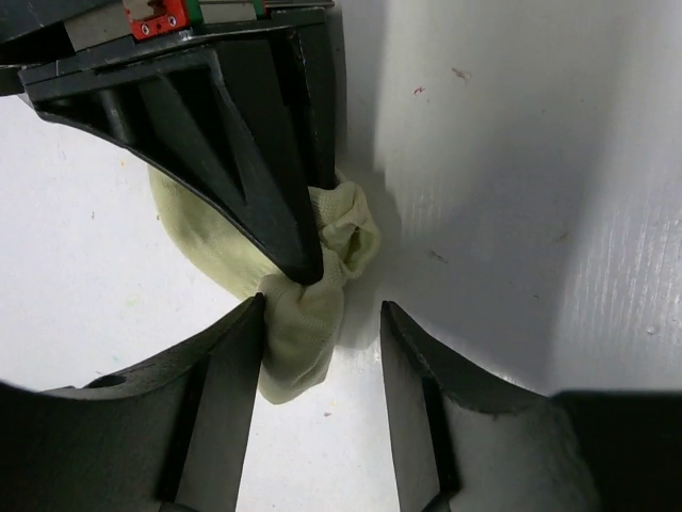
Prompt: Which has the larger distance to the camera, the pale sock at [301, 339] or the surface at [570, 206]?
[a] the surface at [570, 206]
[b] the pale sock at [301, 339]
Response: b

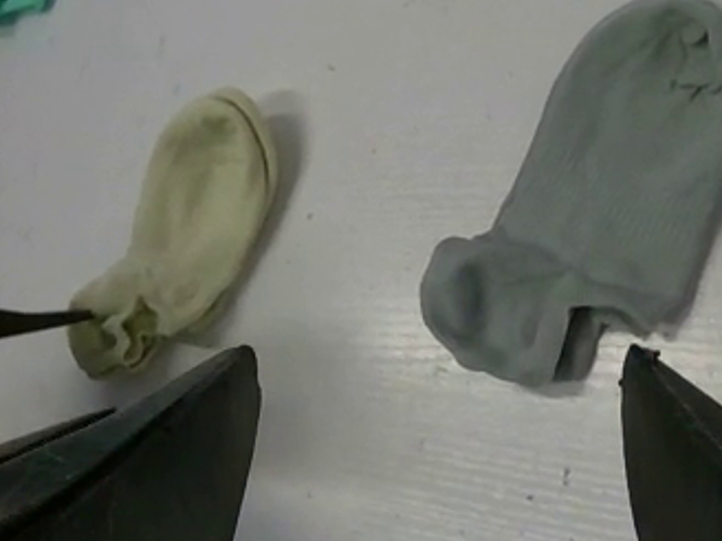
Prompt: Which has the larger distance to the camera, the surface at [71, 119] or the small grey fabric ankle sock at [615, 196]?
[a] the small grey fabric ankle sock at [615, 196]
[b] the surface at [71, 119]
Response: b

